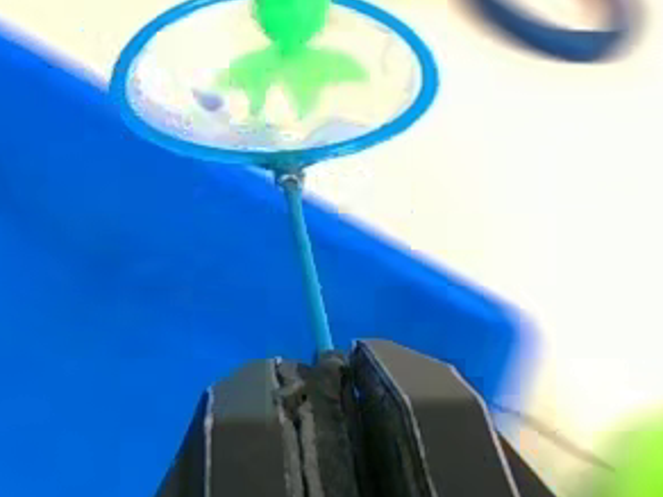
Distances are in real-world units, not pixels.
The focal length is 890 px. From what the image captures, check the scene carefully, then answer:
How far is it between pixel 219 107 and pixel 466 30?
32.1cm

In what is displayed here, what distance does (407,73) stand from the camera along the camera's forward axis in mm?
189

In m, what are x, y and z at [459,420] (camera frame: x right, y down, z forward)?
(0.010, 0.014, 0.071)

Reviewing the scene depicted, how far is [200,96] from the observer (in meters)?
0.182

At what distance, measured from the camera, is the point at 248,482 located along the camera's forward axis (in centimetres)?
6.4

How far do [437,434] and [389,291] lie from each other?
0.194 m

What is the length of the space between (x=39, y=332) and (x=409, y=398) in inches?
8.72

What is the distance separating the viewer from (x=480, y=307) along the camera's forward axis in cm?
25.6

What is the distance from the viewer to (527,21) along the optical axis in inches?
19.34

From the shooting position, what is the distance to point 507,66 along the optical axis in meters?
0.464

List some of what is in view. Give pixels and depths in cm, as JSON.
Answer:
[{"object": "green toy fish", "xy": [280, 53], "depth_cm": 19.0}]

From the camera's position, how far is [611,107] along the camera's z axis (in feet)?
1.514

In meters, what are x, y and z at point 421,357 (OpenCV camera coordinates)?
(0.008, 0.010, 0.083)

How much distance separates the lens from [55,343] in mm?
271
